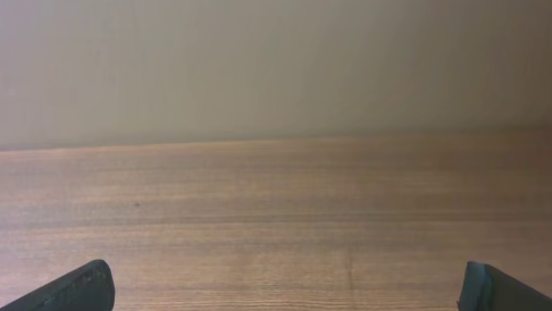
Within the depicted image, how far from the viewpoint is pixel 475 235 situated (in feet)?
1.248

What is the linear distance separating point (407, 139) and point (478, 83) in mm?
150

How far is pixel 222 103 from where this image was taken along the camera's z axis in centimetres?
62.4

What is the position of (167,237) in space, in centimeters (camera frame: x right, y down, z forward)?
(-12.0, 9.1, 41.7)

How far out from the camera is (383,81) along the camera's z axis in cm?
59.4

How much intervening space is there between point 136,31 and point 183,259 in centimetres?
37.6

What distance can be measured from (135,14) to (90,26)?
0.251ft

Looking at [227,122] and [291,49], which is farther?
[227,122]

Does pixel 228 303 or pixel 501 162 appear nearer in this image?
pixel 228 303

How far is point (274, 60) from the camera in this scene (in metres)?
0.587

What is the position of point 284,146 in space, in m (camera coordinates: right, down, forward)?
(0.015, -0.014, 0.602)

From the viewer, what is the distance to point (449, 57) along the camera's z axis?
0.571 m

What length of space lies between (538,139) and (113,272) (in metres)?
0.627

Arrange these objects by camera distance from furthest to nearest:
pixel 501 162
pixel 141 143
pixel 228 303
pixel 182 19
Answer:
pixel 141 143
pixel 182 19
pixel 501 162
pixel 228 303

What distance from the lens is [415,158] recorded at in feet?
1.769

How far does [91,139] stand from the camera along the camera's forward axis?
0.663 m

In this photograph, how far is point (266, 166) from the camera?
55.0 centimetres
